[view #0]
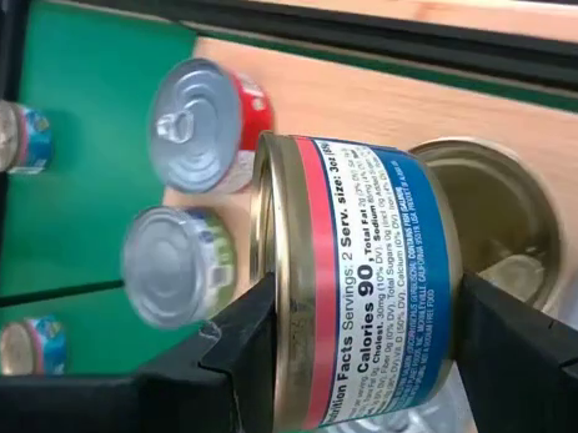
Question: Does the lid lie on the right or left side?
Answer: left

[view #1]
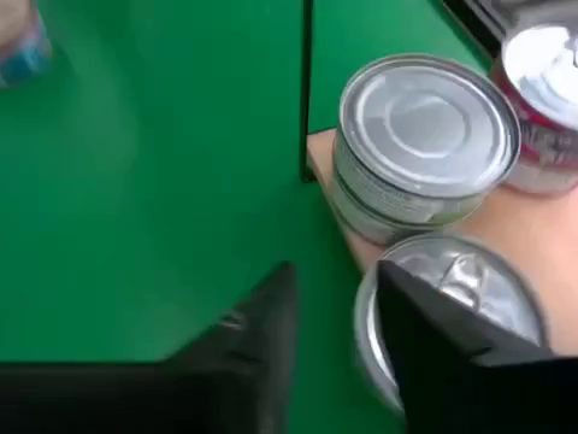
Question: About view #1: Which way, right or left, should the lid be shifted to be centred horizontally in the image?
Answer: left

